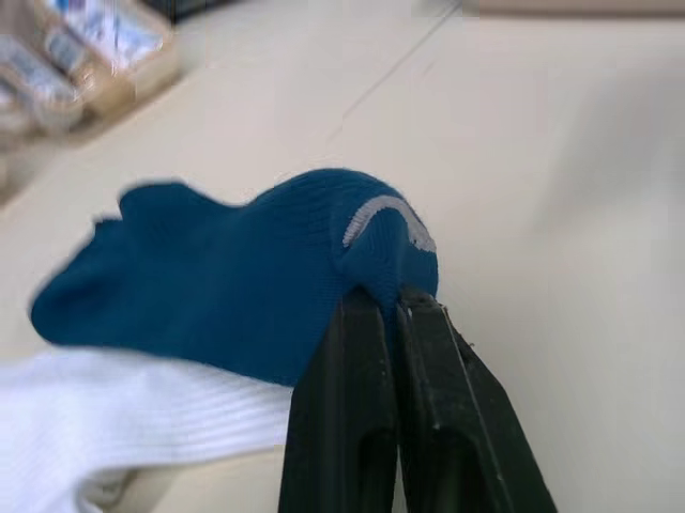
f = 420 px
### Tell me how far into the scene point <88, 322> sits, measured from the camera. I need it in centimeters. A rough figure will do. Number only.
17

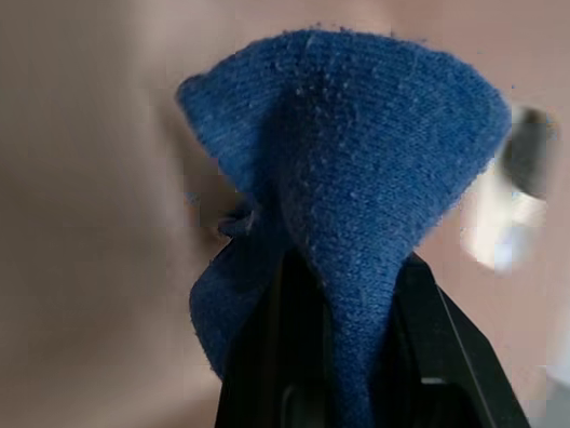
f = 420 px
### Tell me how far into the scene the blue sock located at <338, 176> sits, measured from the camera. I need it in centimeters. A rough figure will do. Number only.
6

